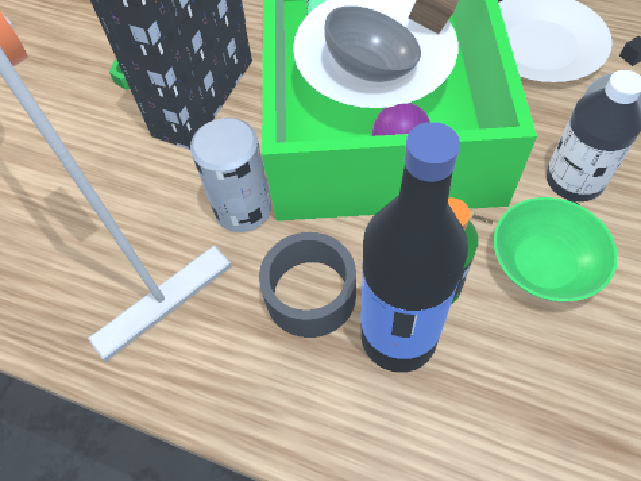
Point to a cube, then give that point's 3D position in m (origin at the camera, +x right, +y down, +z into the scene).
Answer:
(634,50), at (0.391, -0.236, 0.746)

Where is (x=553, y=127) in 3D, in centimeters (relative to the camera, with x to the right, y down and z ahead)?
(28.0, -13.5, 71.9)

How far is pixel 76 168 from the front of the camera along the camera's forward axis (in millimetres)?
420

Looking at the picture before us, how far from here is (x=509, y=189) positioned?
2.094ft

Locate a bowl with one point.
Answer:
(555, 249)

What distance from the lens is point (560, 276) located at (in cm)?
61.7

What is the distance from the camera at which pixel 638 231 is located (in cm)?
64.3

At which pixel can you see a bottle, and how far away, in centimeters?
[597, 138], 57.9 centimeters

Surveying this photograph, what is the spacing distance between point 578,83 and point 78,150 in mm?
629

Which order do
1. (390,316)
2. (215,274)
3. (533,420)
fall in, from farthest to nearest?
(215,274) > (533,420) > (390,316)

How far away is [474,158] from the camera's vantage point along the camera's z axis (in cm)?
58.8

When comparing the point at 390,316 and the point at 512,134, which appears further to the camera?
the point at 512,134

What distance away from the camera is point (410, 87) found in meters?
0.683

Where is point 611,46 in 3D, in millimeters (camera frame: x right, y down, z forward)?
(379, -252, 780)

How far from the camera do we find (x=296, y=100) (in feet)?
2.484

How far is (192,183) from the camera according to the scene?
0.704 m

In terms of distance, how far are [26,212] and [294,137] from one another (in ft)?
1.077

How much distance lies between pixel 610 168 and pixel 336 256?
29.5cm

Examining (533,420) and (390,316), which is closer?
(390,316)

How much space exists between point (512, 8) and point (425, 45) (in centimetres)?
17.5
